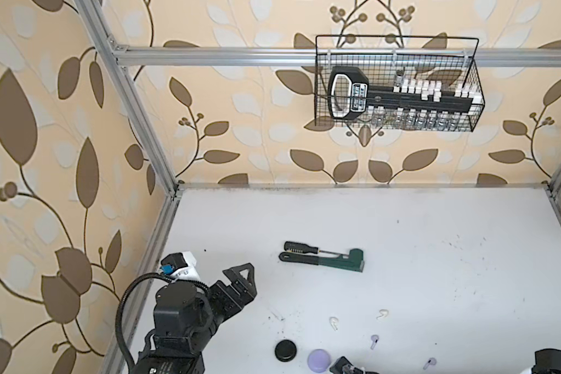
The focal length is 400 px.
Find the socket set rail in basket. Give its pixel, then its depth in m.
(408, 101), 0.846 m
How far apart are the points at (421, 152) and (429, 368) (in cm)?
59.2
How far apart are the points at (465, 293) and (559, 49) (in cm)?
60.5
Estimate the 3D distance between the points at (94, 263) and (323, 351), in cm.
54.9
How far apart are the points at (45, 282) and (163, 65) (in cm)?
55.2
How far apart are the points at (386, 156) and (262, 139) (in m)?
0.36
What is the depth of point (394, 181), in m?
1.25
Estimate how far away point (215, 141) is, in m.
1.14
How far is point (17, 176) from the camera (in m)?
0.69
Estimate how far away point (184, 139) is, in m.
1.14
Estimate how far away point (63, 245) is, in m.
0.81
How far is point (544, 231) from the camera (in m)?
1.13
